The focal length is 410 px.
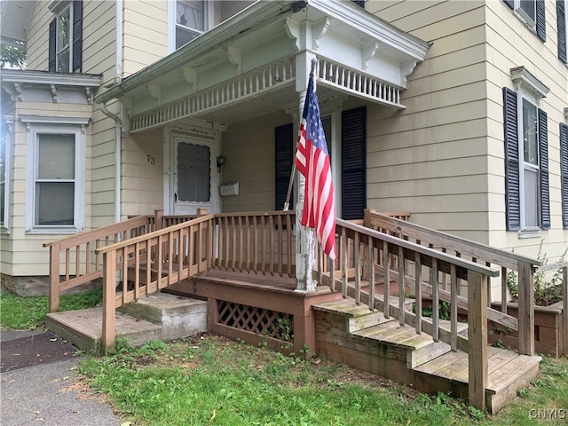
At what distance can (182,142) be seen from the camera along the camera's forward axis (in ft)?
23.8

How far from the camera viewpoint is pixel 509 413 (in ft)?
9.52

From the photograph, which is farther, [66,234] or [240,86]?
[66,234]

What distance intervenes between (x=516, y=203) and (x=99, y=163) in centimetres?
634

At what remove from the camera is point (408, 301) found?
4.58 meters

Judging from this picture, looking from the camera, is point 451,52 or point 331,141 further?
point 331,141

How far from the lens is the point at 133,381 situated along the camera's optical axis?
3307mm

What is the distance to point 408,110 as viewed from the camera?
523cm

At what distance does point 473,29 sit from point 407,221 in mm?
2317

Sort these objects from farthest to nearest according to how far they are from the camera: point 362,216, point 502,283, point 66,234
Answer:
point 66,234, point 362,216, point 502,283

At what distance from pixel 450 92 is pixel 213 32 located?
2.79 m

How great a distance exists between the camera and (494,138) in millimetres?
4668

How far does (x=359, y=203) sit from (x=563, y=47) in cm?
496

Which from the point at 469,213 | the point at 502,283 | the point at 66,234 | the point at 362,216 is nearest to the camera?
the point at 502,283

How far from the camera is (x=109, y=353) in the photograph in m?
4.00

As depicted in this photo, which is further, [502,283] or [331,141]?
[331,141]

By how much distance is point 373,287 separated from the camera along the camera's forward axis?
367 cm

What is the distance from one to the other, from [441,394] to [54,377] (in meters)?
3.17

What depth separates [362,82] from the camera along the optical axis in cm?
489

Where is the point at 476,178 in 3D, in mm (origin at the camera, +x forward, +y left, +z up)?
(4617, -2138, 380)

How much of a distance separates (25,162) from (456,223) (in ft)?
22.4

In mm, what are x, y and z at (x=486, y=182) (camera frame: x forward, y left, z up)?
(4535, -2217, 335)

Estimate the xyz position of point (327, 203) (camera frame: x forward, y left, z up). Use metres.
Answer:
(3.59, -0.38, 0.08)
